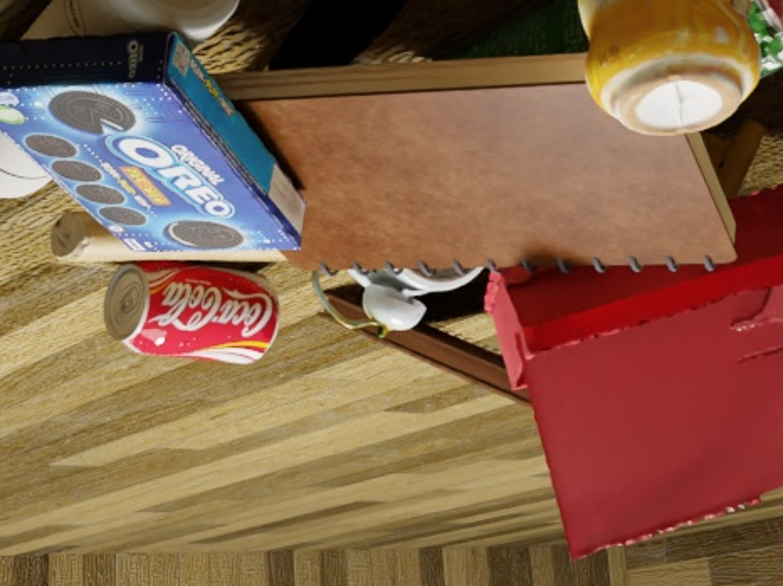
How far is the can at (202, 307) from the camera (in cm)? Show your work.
Opposite edges: (103, 304), (278, 319)
Real size ≈ 11.8 cm
Size in pixels = √((278 − 103)² + (319 − 304)²) = 176 px
Focal length ≈ 1540 px
Distance from the camera = focal length × real size ÷ size in pixels = 1540 × 11.8 ÷ 176 = 103.2 cm
